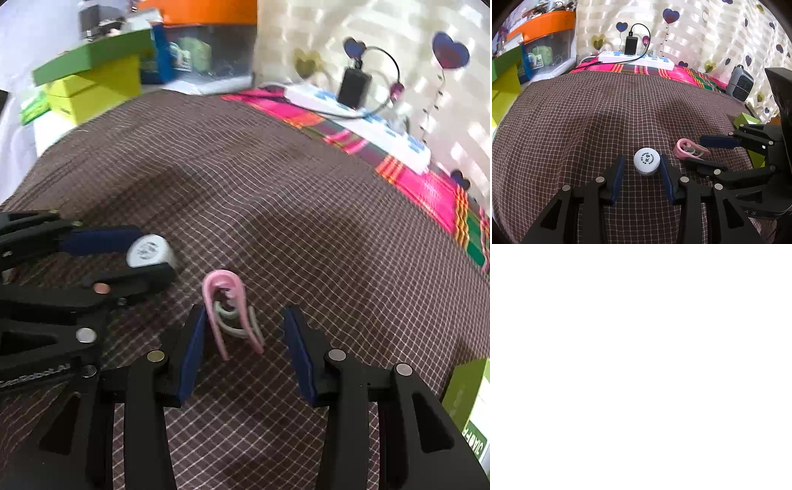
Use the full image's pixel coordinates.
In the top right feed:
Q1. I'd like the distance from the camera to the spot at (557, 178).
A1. Approximately 0.089 meters.

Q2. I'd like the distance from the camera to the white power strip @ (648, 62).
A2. Approximately 0.332 meters.

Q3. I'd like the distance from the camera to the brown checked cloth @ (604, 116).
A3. Approximately 0.159 meters.

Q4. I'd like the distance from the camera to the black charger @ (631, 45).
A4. Approximately 0.303 meters.

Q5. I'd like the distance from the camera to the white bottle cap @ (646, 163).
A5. Approximately 0.112 meters.

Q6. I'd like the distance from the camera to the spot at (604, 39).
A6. Approximately 0.340 meters.

